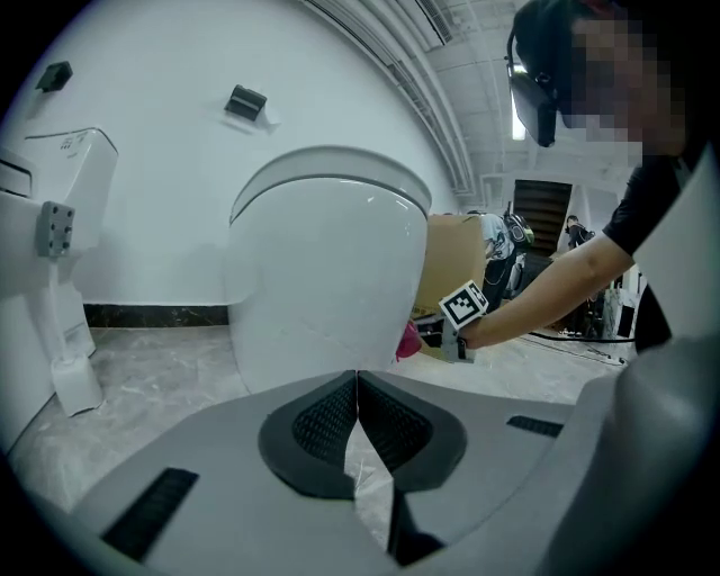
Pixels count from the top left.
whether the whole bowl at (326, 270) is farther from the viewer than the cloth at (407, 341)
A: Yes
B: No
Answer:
B: No
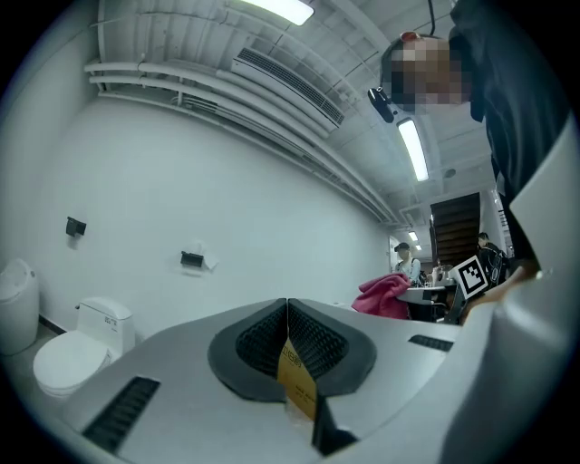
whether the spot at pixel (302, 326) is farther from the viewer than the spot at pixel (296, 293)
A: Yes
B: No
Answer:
B: No
